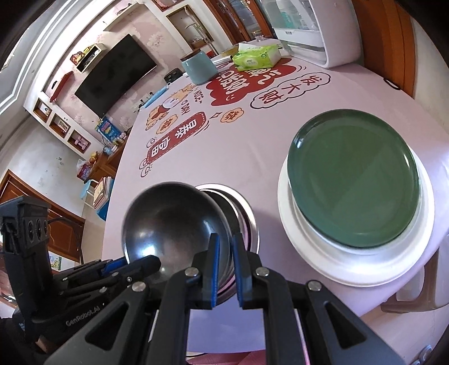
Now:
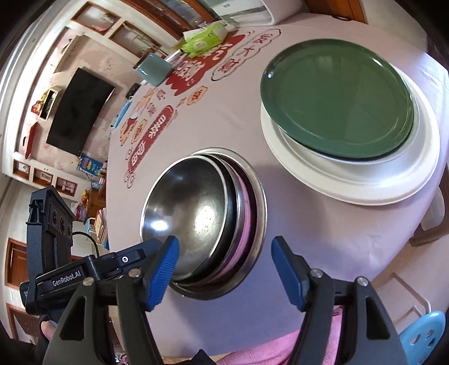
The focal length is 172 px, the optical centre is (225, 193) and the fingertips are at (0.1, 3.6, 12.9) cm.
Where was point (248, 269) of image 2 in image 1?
[224, 299]
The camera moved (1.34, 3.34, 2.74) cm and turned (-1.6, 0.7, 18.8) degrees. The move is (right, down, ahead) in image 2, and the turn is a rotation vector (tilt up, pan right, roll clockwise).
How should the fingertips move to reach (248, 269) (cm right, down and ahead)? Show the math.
In image 1: (224, 299)
Lens distortion: too large to triangulate
Depth: about 11.4 cm
Right of the camera: about 1.7 cm
Down from the camera: about 5.4 cm
Offset = (right, down, depth) - fingertips = (1.7, 5.4, 11.4) - (0.1, 3.6, 12.9) = (1.6, 1.8, -1.5) cm
Between the fingers? maybe
